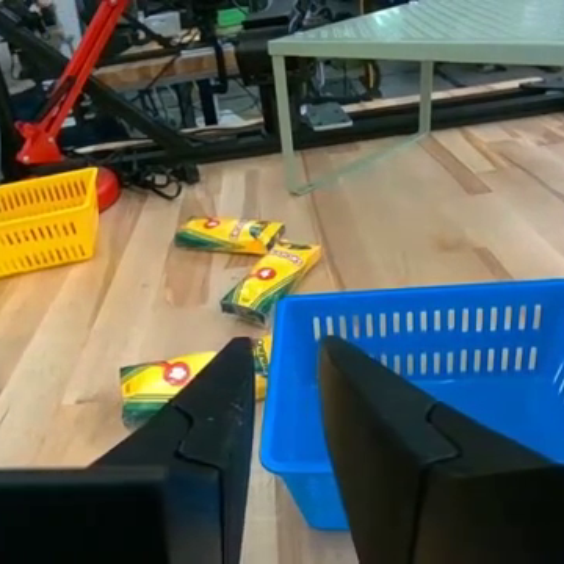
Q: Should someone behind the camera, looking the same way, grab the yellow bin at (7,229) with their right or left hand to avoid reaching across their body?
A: Left.
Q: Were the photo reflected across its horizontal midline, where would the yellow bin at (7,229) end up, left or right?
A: Left.
